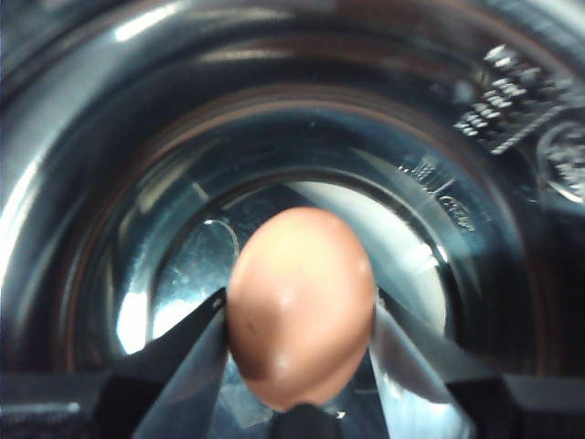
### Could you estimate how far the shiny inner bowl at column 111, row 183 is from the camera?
0.150 m

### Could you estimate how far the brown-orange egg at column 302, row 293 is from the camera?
0.103 m

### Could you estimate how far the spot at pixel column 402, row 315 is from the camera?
0.110 m

